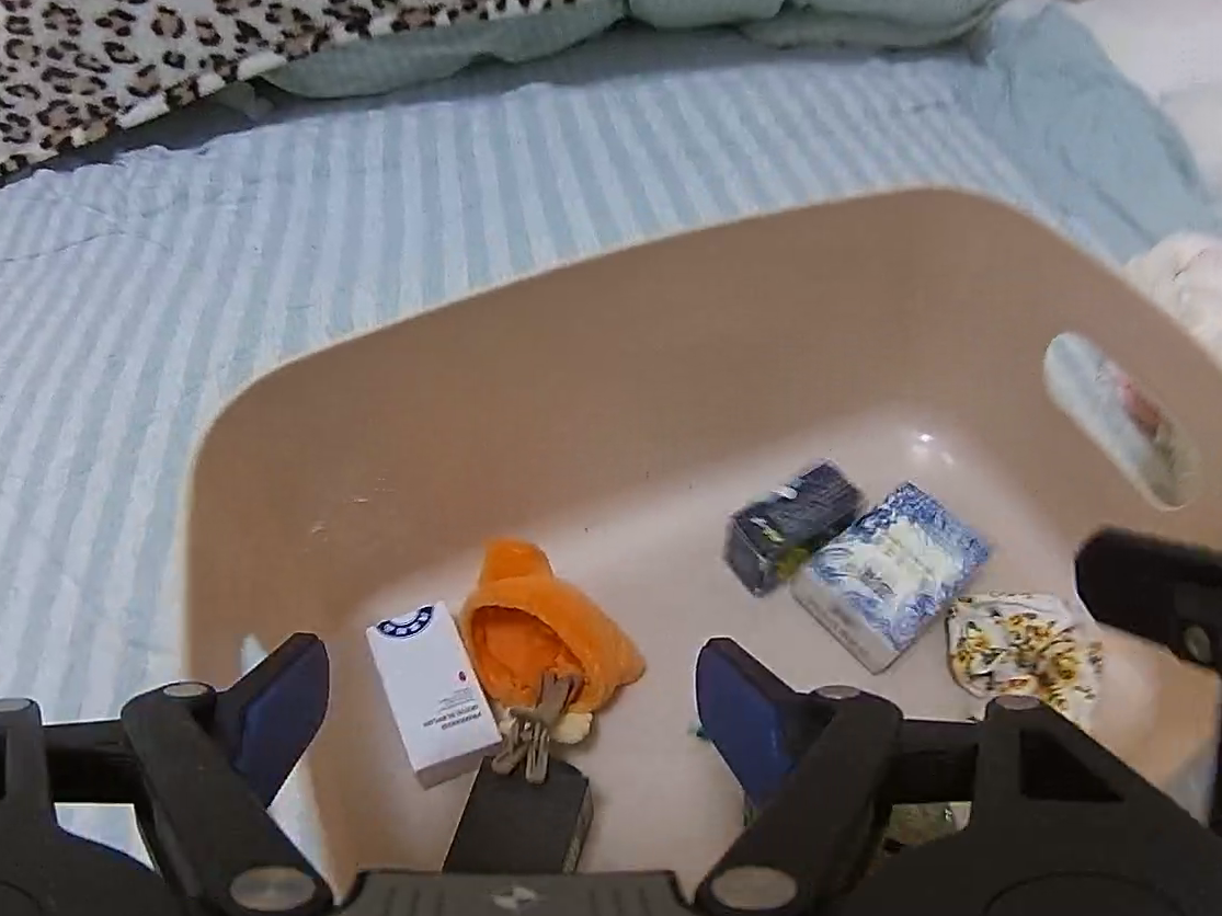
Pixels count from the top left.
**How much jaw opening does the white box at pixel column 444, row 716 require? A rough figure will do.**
1 inch.

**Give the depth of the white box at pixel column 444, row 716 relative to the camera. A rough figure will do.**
10 inches.

